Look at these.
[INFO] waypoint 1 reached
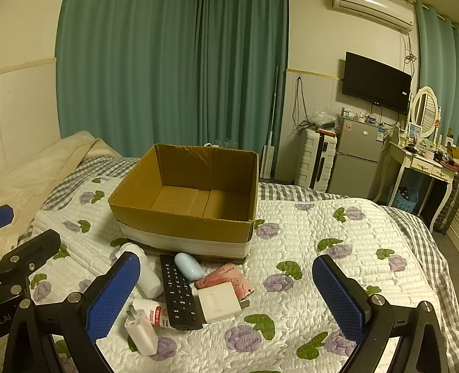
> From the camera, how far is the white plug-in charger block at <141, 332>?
17.8 cm
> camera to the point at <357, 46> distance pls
135.9 cm
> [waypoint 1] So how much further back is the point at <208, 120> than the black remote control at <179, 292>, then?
199.5 cm
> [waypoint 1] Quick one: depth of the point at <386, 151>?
159.2 cm
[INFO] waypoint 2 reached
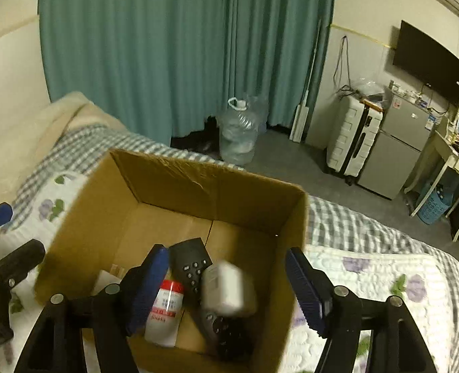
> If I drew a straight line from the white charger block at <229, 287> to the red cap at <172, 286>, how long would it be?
6.5 cm
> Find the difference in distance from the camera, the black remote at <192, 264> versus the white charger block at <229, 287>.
3.9 cm
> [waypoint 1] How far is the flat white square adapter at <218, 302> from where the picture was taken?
24.6 cm
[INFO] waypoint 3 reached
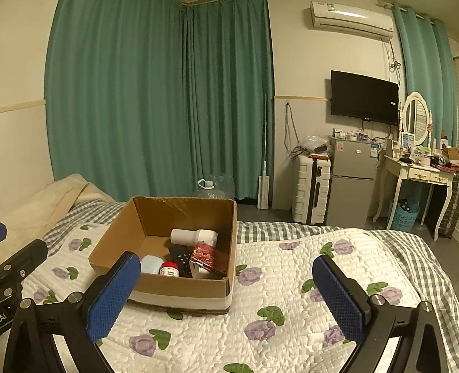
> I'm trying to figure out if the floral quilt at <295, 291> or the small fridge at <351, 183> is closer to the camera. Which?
the floral quilt
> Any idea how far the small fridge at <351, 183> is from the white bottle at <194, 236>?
154.5 cm
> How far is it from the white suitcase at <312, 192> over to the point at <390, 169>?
83.0 cm
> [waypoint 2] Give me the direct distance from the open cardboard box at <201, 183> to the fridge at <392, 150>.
154.1 cm
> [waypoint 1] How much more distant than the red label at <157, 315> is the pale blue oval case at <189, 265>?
7.2 cm
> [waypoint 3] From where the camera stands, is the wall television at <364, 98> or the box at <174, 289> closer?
the box
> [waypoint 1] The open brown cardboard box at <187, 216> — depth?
26.3 cm
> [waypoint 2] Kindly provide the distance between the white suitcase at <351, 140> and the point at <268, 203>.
137.6 cm
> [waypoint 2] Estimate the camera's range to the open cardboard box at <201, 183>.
21.9 cm
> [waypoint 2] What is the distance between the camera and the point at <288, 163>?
165.1 cm
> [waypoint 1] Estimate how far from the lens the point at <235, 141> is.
222.9 cm
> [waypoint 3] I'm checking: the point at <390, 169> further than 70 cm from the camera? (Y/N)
Y
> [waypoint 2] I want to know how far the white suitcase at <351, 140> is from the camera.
125.8 cm
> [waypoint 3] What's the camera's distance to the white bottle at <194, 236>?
40.6 cm
